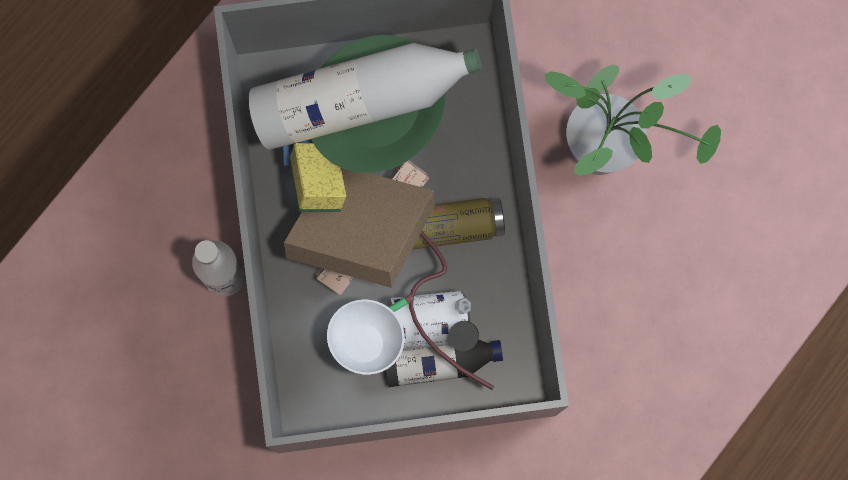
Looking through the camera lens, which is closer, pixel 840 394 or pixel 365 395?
pixel 365 395

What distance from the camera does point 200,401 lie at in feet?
8.23

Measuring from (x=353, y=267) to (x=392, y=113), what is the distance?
0.21 m

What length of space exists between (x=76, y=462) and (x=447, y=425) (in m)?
0.55

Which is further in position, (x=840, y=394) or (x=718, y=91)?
(x=840, y=394)

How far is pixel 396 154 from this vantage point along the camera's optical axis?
7.778 feet

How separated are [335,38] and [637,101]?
0.46m

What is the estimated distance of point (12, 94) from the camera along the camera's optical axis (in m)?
3.36

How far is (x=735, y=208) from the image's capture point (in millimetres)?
2559

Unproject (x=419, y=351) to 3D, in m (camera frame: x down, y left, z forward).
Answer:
(0.157, 0.006, 2.459)

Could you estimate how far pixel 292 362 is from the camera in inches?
99.03

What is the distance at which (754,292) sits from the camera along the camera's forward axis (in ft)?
8.33

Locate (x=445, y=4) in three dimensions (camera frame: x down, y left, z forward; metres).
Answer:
(-0.334, -0.030, 2.478)

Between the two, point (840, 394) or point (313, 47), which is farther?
point (840, 394)

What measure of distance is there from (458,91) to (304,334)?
1.392 feet

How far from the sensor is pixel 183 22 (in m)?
3.38

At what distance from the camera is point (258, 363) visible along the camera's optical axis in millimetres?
2298
